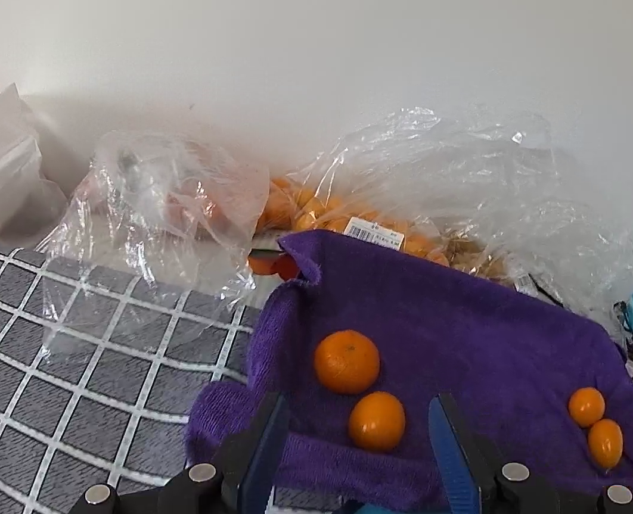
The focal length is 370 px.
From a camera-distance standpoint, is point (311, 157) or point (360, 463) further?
point (311, 157)

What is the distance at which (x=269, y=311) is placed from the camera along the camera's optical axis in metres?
0.22

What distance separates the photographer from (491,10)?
0.32m

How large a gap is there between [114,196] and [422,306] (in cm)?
28.1

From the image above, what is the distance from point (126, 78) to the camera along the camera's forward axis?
38.7 cm

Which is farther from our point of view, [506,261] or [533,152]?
[533,152]

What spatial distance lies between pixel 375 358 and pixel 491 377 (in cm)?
11.4

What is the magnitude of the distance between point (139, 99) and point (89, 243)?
0.25 meters

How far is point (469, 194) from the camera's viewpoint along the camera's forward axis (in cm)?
39.3

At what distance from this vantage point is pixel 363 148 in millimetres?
376

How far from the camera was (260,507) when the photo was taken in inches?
2.60

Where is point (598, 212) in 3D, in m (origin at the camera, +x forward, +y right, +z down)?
(0.421, 0.406, -0.082)

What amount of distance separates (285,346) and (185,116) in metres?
0.34

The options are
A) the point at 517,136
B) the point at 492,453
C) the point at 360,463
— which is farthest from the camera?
the point at 517,136

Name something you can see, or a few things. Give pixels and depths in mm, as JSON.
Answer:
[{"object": "purple towel", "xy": [454, 336], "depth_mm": 291}]

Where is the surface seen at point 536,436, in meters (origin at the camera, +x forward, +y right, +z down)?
(0.210, 0.161, 0.128)

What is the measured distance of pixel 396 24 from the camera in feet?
1.13

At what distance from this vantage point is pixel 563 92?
0.35m
